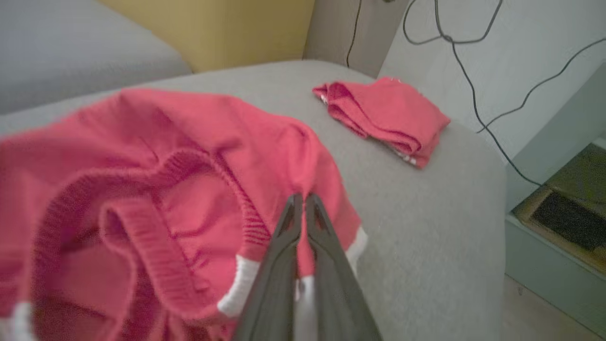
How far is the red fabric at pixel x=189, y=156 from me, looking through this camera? 12.0 cm.
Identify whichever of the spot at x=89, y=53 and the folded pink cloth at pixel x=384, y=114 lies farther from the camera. The spot at x=89, y=53.
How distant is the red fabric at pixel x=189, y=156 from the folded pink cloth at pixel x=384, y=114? 25.9 cm.
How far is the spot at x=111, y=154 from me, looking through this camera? 11.7 cm.
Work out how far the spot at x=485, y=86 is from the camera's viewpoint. 64.2 cm.
